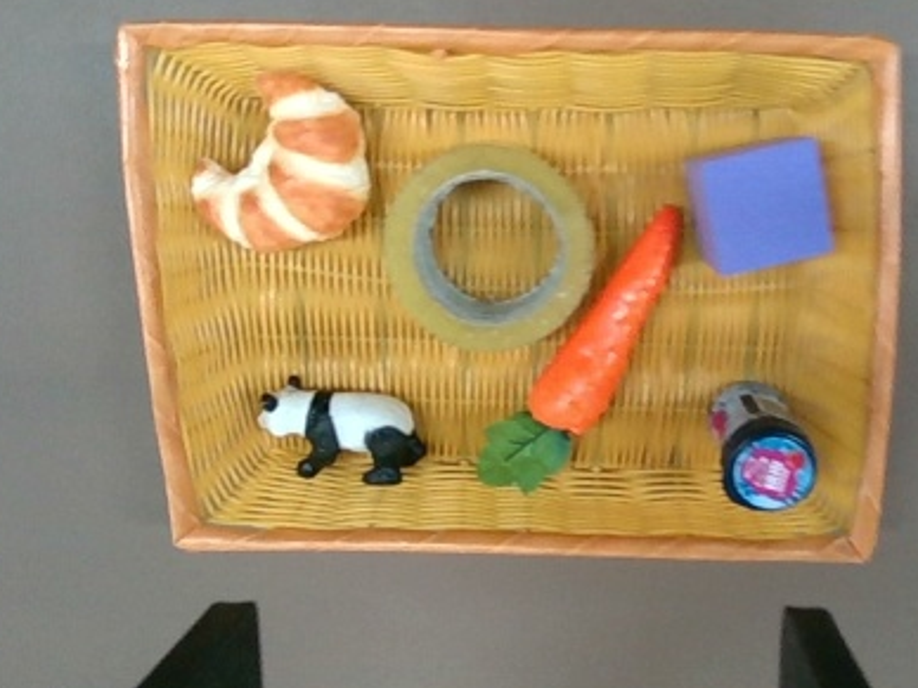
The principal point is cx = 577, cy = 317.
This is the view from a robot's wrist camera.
- Find x, y, z, in cm, such that the tape is at the fingertip point plus (x, y, z) along the camera axes x right, y down, z forward.
= (-4.1, -5.8, 33.4)
- Describe the croissant's position with the gripper's fingertips as the reference point: three values x, y, z in cm, camera axes x right, y down, z forward.
= (-13.6, -12.9, 31.6)
